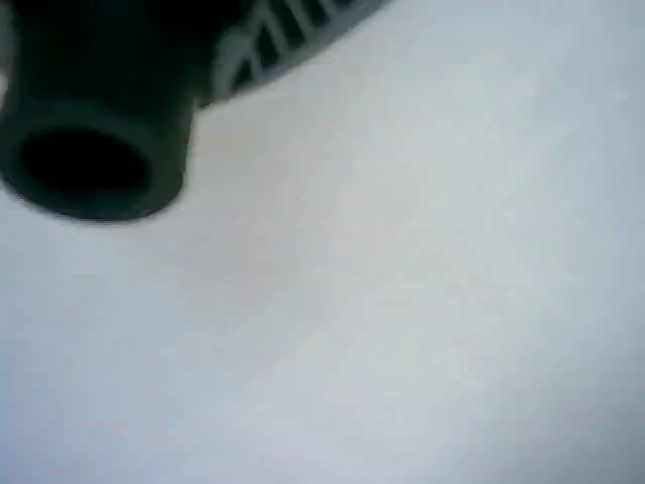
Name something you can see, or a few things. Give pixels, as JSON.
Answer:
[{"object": "black sleeve", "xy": [96, 151]}]

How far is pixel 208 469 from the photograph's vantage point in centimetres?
19.7
